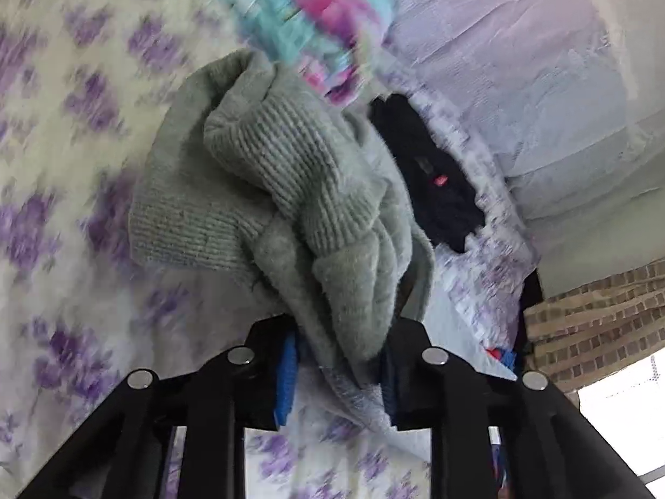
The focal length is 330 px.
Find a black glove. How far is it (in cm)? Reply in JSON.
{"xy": [427, 175], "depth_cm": 51.6}
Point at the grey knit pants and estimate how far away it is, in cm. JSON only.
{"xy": [282, 192], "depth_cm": 8.2}
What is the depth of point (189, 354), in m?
0.182
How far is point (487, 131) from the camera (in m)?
0.827
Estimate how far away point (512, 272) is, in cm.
99.4
